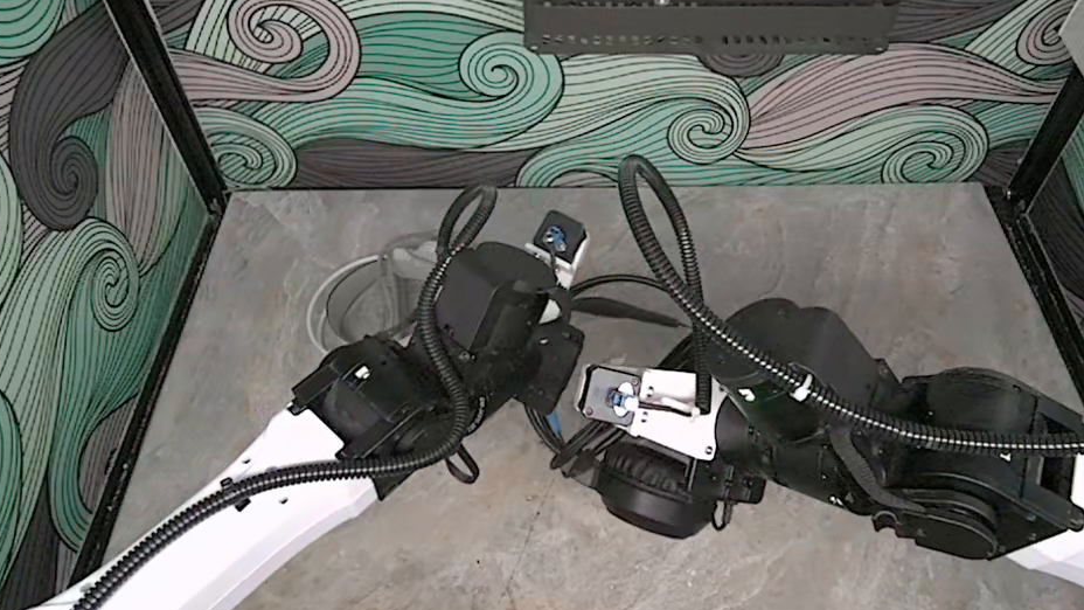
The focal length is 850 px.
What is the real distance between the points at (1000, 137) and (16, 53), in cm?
123.4
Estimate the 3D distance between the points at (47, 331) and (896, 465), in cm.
86.8
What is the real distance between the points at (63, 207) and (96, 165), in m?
0.080
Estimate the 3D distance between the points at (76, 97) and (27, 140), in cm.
10.4
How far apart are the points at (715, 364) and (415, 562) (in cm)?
57.3
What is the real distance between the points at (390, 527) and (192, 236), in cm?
58.0
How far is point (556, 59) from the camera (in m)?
1.135
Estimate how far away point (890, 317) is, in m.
1.115
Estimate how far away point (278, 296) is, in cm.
112.5
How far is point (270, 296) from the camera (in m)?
1.126
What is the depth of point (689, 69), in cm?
116.3
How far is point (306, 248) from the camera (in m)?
1.183
